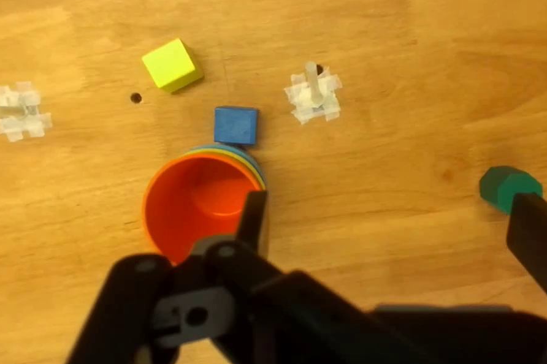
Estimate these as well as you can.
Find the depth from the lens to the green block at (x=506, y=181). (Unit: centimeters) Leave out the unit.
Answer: 37.5
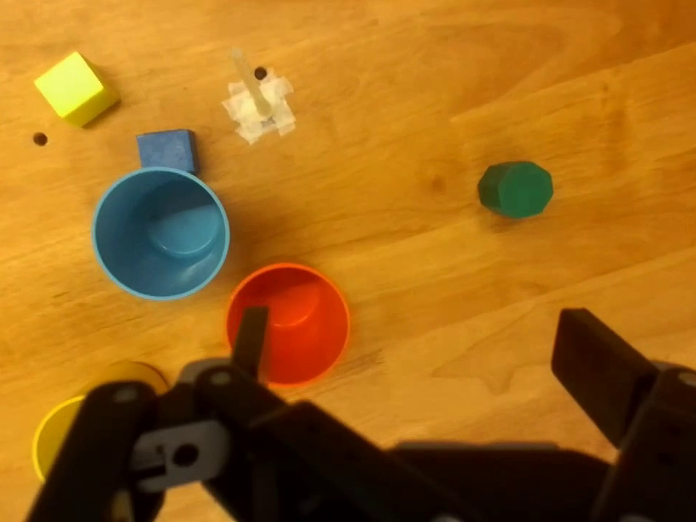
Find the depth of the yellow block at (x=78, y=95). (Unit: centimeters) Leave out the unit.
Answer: 33.9
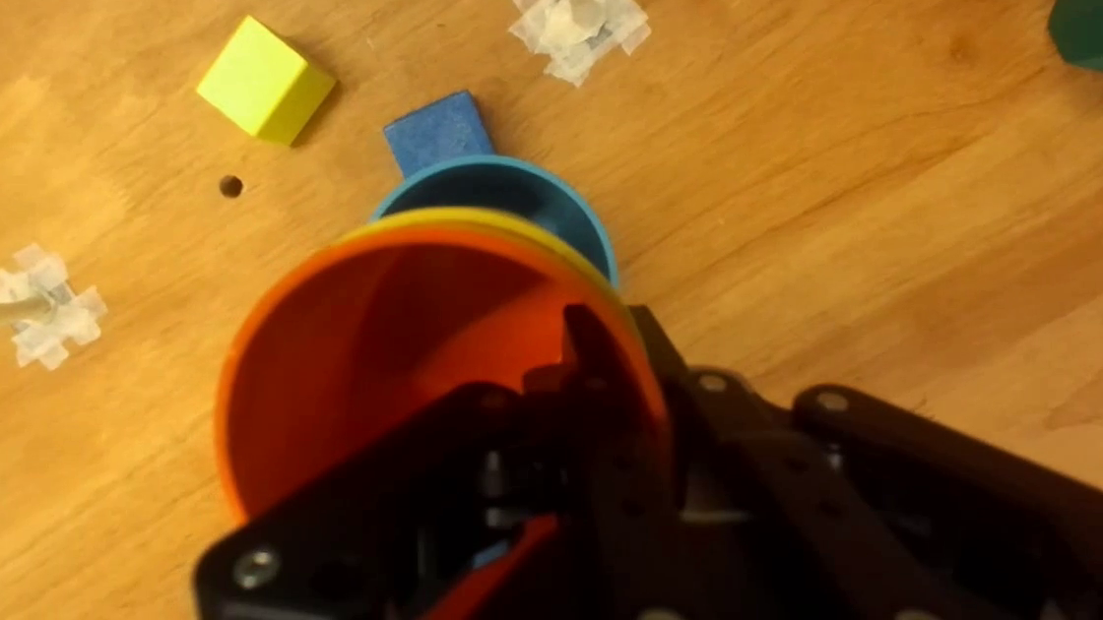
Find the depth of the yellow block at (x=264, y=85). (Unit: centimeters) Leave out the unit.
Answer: 26.0
